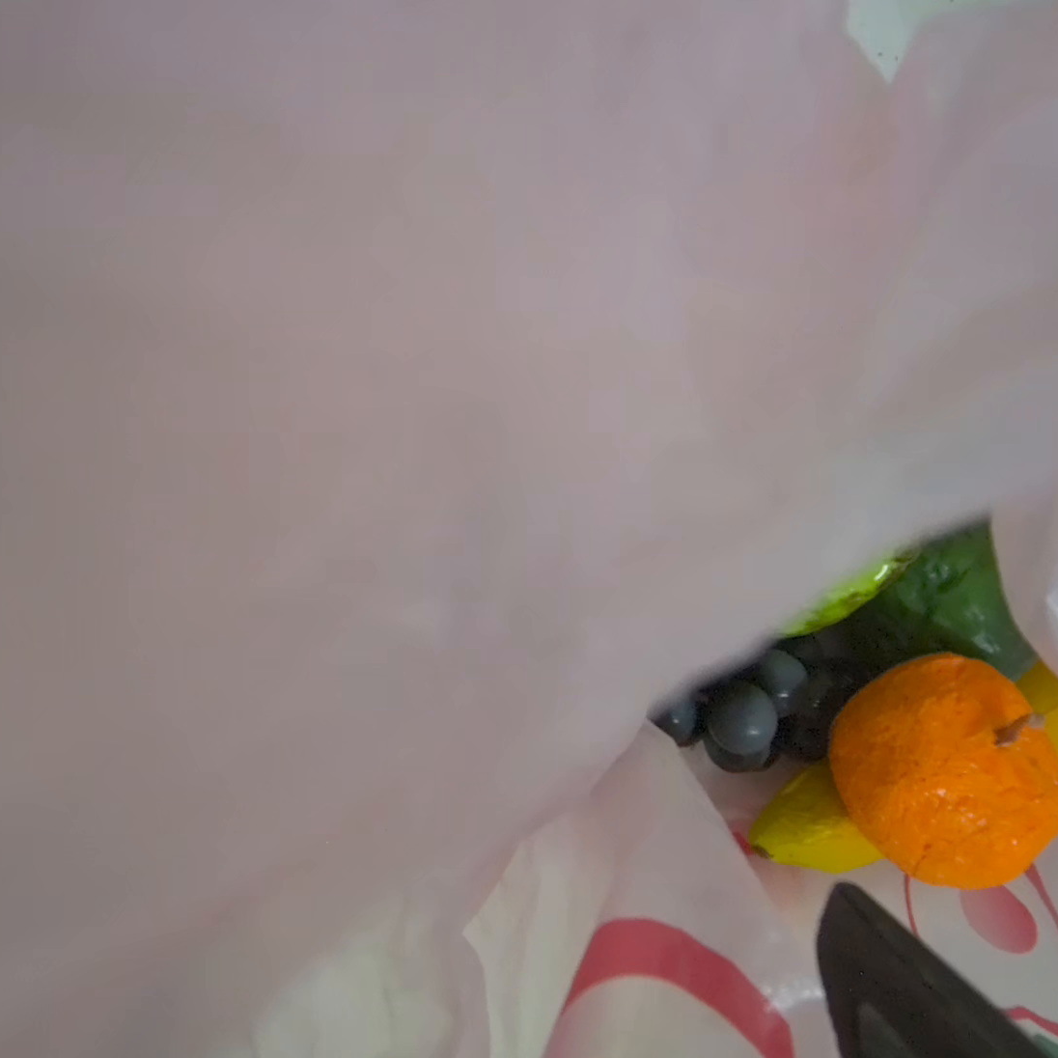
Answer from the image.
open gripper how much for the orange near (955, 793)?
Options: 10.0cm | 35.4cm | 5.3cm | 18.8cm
5.3cm
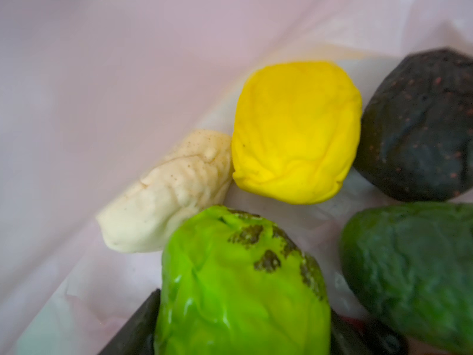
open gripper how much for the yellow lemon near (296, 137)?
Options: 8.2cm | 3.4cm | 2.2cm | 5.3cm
5.3cm
